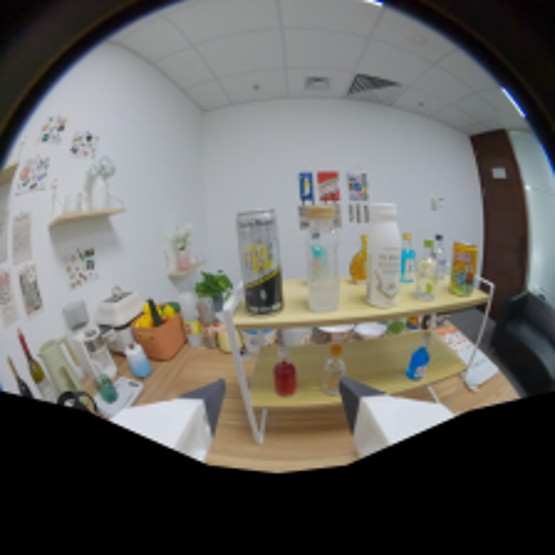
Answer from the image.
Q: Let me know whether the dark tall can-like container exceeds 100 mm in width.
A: no
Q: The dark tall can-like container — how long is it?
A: 138 mm
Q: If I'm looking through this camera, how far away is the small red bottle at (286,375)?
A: 337 mm
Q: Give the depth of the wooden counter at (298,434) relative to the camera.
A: 404 mm
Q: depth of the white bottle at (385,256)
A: 267 mm
